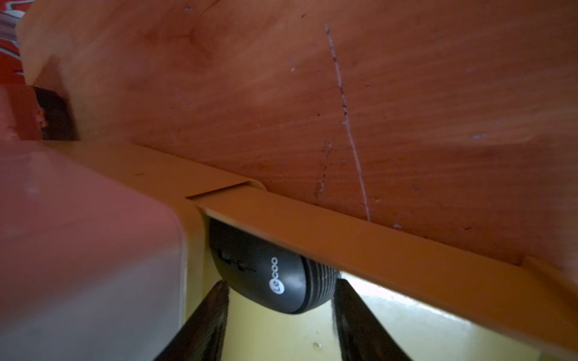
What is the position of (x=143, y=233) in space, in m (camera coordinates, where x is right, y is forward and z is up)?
(-0.052, 0.076, -0.020)

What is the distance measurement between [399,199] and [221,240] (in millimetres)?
111

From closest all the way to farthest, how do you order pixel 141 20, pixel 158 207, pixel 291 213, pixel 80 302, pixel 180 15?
pixel 80 302, pixel 158 207, pixel 291 213, pixel 180 15, pixel 141 20

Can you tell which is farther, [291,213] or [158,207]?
[291,213]

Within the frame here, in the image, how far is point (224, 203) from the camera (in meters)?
0.107

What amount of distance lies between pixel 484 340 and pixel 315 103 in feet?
0.490

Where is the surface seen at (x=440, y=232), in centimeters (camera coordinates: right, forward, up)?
(8.3, 10.7, -2.7)

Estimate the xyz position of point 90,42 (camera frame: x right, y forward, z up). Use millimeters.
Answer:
(-239, 249, 156)

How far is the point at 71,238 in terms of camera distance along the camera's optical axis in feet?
0.212

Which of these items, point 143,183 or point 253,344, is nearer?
point 143,183

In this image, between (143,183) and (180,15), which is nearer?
(143,183)

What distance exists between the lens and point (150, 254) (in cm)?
7.4

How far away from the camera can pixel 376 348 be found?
61 millimetres

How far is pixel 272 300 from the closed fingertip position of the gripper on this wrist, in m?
0.025

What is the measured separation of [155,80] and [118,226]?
17.8cm

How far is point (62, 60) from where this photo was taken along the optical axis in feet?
0.952

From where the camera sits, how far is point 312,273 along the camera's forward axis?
0.102 m

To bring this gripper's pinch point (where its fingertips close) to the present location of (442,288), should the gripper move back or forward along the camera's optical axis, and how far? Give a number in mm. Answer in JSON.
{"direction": "back", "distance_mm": 28}

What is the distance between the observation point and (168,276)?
8.2 cm

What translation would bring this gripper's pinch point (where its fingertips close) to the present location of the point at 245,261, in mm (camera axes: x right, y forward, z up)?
(-23, 25, 4)

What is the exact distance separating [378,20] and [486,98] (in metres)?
0.064

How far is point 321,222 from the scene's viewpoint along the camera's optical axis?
4.13 inches

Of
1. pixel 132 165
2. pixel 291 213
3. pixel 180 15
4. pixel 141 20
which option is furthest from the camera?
pixel 141 20

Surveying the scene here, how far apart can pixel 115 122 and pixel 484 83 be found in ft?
1.091

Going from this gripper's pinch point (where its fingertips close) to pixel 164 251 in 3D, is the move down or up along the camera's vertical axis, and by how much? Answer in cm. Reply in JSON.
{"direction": "up", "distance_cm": 2.4}

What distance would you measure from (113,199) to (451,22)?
0.172 metres

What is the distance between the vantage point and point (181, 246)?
3.33 inches
